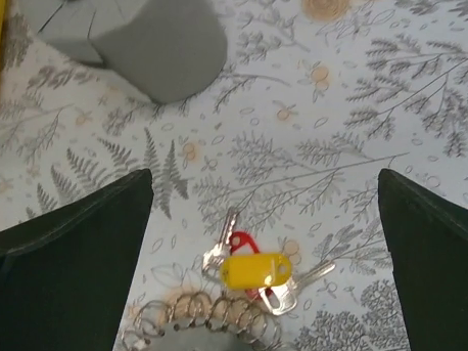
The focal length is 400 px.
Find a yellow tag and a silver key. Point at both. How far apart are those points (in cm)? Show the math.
Yellow tag: pixel (244, 271), depth ≈ 26.6 cm
Silver key: pixel (213, 258), depth ≈ 28.5 cm
Difference across the image ≈ 2.4 cm
Depth difference = 28.5 - 26.6 = 1.9 cm
Straight-line distance = √(difference across the image² + depth difference²) = √(2.4² + 1.9²) = 3.1 cm
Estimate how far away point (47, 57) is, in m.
0.376
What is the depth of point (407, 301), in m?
0.118
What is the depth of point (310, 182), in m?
0.287
